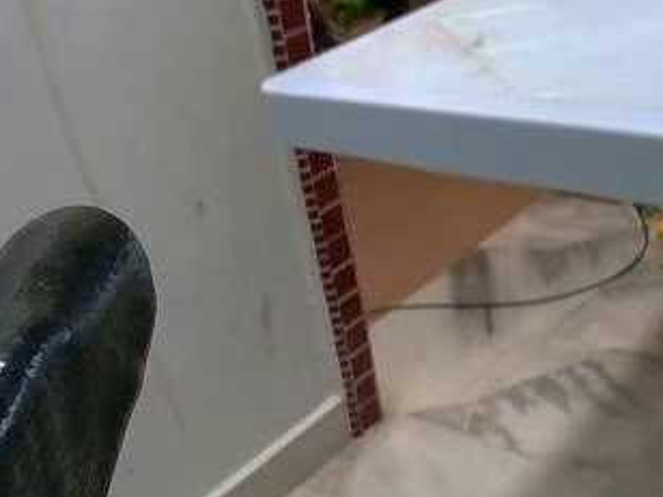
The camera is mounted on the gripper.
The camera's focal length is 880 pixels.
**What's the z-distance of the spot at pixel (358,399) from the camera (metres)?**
I'd say 1.415 metres.

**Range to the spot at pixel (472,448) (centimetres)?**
137.0 centimetres.

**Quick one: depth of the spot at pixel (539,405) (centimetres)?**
Around 142.8 centimetres.

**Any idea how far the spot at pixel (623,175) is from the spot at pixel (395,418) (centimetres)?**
That's roughly 104.6 centimetres.

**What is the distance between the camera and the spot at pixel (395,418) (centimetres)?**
About 147.0 centimetres.

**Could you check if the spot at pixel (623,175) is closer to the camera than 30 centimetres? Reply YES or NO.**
NO.

